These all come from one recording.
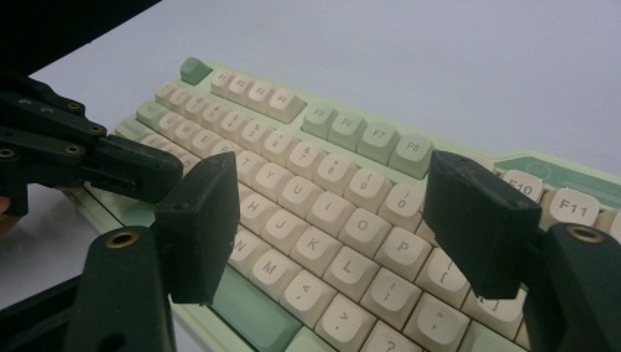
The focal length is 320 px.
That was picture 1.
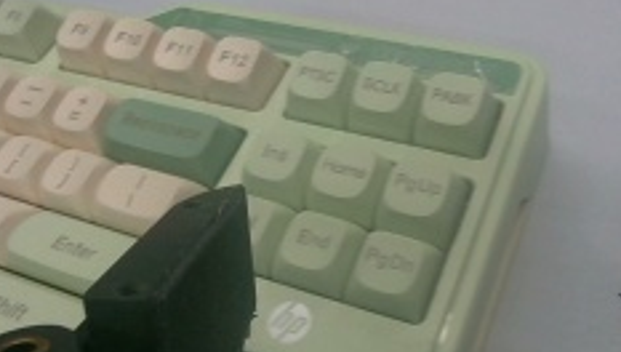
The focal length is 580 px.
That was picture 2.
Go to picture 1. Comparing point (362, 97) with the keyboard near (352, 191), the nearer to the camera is the keyboard near (352, 191).
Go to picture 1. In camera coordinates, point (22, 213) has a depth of 13 cm.
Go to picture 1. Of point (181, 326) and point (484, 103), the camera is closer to point (181, 326).
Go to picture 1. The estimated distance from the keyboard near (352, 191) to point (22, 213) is 14 cm.
